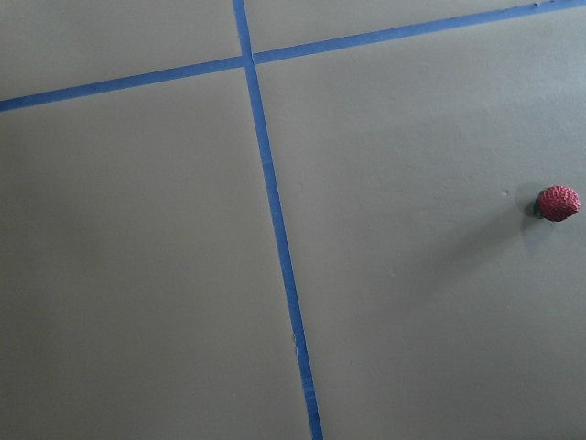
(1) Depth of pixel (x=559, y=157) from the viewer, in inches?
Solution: Roughly 15.0 inches.
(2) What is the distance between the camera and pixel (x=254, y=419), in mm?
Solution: Roughly 380 millimeters.
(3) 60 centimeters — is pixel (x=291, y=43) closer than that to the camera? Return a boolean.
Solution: True
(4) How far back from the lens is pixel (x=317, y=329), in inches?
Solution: Roughly 15.0 inches.
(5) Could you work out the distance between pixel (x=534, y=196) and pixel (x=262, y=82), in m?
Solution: Roughly 0.264 meters.
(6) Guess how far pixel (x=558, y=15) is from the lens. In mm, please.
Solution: Roughly 382 millimeters.
